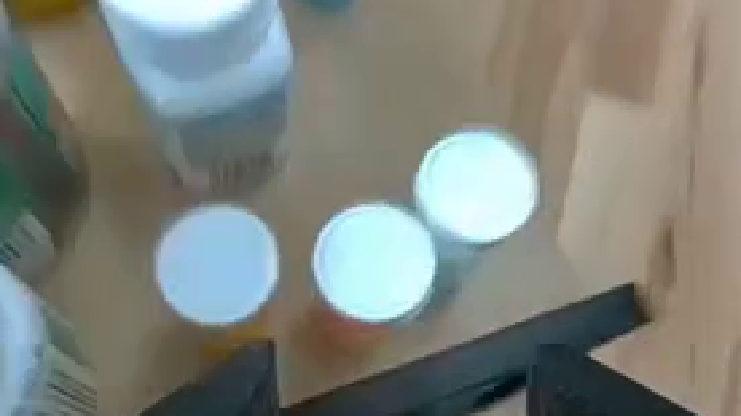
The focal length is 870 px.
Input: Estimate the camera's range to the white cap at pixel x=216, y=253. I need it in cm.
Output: approximately 18.0 cm
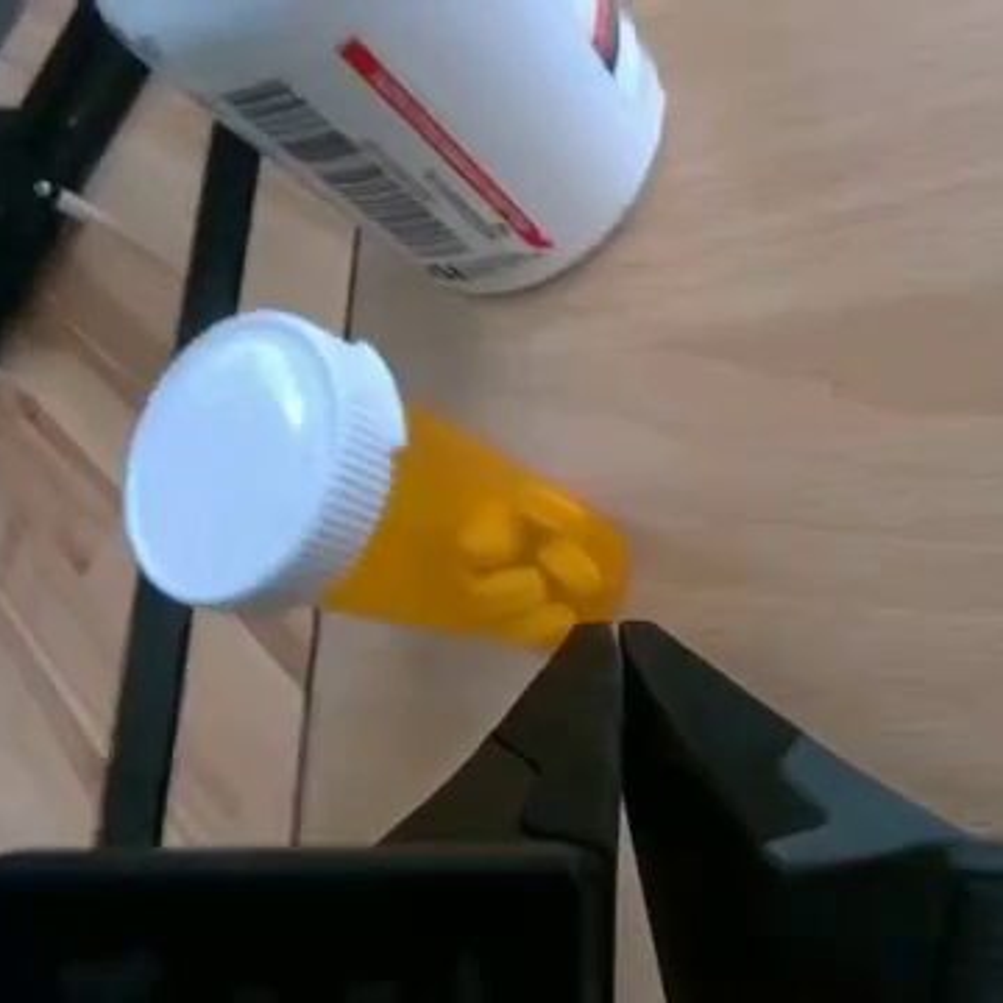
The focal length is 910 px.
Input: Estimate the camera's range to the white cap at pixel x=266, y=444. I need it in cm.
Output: approximately 8.2 cm
